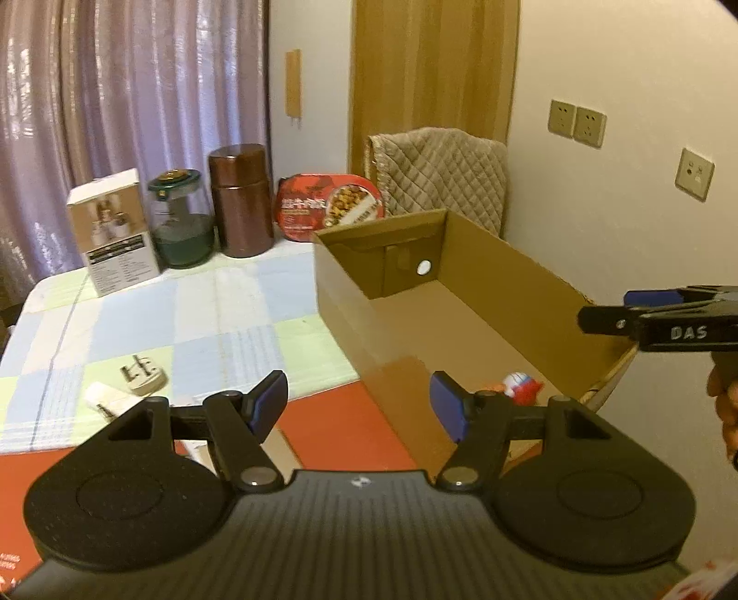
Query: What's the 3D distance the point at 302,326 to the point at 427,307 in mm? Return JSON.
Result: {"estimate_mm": 187}
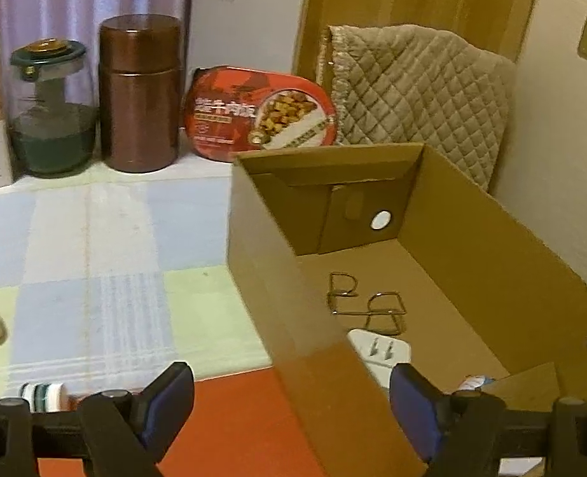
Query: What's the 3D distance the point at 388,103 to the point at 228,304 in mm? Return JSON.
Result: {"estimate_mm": 482}
